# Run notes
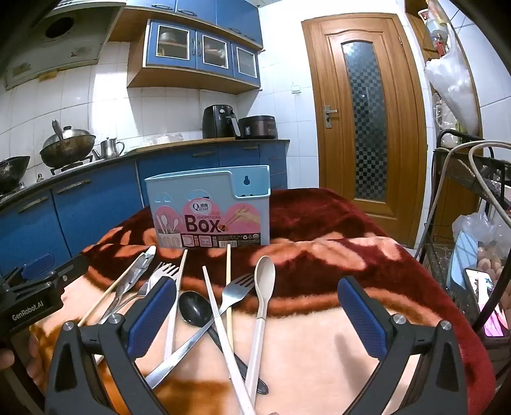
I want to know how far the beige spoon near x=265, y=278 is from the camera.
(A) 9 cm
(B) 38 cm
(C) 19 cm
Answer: C
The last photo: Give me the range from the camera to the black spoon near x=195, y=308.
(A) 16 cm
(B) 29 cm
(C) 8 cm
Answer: A
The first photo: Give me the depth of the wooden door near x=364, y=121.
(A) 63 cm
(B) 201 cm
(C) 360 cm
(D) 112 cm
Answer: D
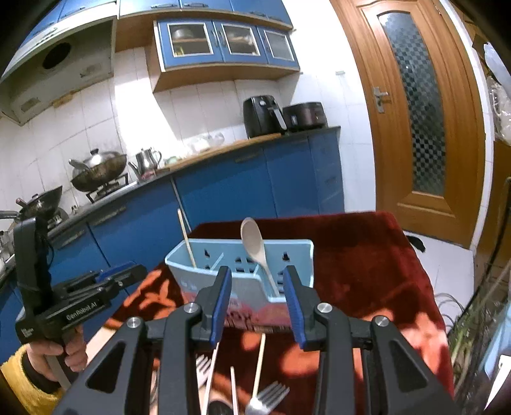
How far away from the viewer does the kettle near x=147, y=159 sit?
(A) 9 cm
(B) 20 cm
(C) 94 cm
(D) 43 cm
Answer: C
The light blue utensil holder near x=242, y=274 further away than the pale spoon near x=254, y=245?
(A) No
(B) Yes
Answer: A
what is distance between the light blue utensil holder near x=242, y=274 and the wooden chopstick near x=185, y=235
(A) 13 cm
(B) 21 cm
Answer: A
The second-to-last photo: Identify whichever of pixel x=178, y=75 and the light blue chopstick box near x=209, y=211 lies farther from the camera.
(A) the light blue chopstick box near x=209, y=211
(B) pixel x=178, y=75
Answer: B
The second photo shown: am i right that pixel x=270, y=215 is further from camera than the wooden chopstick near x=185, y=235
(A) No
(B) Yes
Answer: B
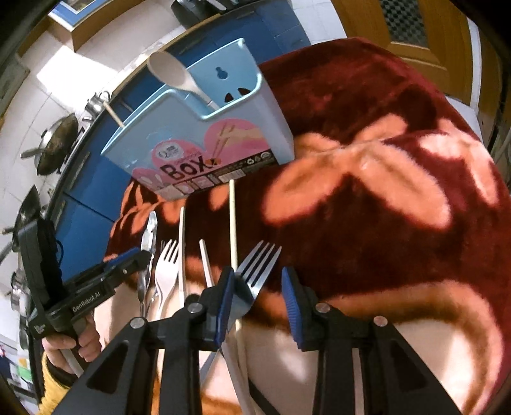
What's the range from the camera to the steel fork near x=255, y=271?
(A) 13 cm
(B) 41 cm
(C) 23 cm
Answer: A
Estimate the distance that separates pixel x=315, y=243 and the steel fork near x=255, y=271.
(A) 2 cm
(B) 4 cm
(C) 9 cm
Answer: B
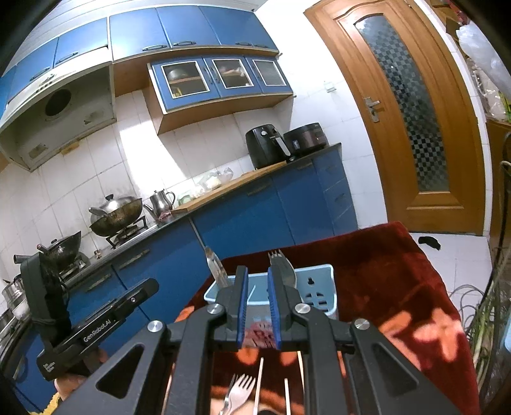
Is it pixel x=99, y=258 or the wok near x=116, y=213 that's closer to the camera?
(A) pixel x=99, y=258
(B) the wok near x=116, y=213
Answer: A
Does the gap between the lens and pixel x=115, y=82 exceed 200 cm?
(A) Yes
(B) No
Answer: B
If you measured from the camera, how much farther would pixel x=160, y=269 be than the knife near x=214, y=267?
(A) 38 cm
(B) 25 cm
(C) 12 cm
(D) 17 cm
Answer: A
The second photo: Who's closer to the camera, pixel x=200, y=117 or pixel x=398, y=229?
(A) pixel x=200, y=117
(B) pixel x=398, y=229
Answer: B
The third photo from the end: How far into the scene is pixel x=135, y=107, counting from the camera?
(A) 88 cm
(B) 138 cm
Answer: A
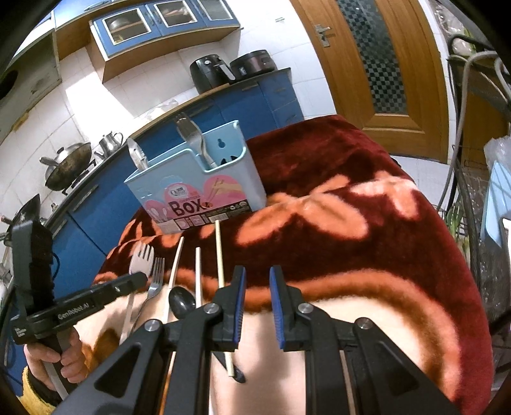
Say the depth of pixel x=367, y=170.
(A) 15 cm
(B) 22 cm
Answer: B
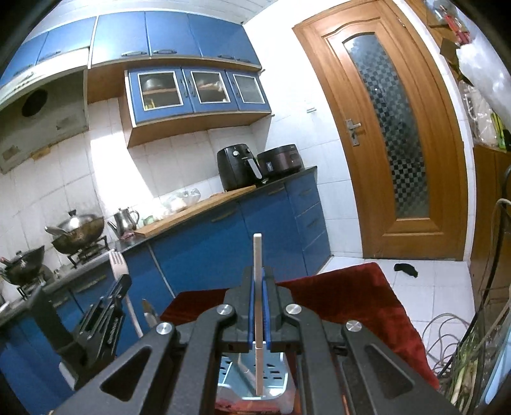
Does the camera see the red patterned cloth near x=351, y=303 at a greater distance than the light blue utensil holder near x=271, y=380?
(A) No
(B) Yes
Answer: B
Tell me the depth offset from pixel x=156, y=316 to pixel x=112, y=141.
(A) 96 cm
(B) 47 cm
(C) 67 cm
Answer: C
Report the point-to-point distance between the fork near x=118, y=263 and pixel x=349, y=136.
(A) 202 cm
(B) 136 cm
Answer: B
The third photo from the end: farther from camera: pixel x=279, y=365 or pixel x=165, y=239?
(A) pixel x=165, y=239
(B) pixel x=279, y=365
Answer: A
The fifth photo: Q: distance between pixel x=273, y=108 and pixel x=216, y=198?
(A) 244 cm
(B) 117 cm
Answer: B
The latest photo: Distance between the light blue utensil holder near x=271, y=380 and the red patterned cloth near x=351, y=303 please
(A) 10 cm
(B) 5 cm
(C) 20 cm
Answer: C
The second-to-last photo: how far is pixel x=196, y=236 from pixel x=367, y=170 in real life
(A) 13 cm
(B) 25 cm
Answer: B
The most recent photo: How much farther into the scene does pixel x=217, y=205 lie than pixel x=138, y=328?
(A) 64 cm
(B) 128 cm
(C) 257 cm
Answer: A
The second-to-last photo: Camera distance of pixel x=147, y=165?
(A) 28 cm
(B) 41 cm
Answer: A
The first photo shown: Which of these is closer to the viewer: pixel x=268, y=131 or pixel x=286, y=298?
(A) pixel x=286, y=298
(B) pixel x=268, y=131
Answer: A
